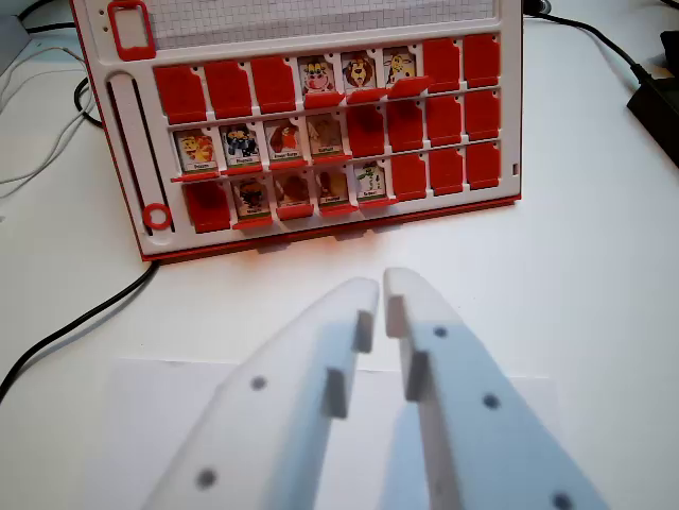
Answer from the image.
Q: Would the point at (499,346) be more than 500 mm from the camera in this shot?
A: No.
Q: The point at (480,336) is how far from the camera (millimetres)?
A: The camera is 261 mm from the point at (480,336).
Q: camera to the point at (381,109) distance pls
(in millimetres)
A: That's 275 mm.
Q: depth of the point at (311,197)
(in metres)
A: Depth: 0.287 m.
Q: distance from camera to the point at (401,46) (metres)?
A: Close to 0.267 m.
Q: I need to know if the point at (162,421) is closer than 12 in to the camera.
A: Yes.
